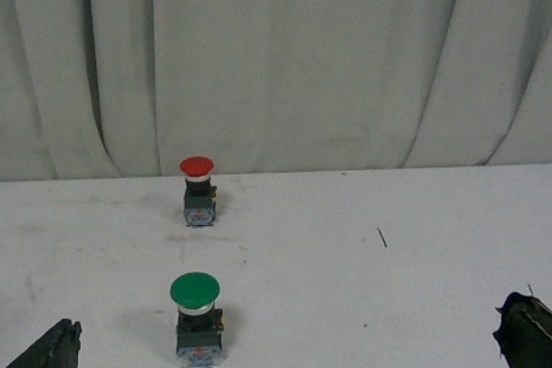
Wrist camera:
Q1. how much to nudge the hand left or right for the green-capped switch at (x=194, y=319)
(in mm) Roughly is fine. Answer in JSON. Positive means right.
A1. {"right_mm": -34}

Q2. How far must the end effector move forward until its tips are level with the green-capped switch at (x=194, y=319)? (in mm) Roughly is fine. Answer in JSON.
A2. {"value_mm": 216}

